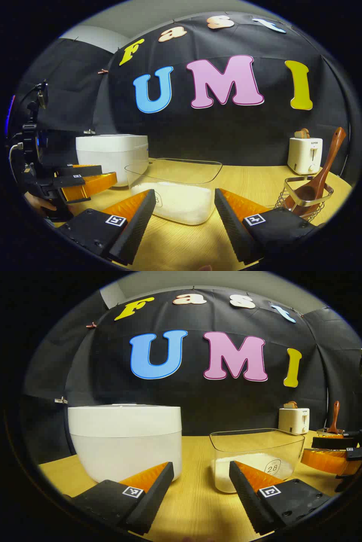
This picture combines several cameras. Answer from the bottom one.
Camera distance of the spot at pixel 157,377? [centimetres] Maybe 58.1cm.
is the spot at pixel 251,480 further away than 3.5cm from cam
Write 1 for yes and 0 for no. 1
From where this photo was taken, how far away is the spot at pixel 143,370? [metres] It's about 0.579m away.
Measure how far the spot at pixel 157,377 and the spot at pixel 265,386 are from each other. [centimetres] The distance is about 57.2cm.
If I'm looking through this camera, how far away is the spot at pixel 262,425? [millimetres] Estimated at 578mm.
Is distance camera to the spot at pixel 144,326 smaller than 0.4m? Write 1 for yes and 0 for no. 0
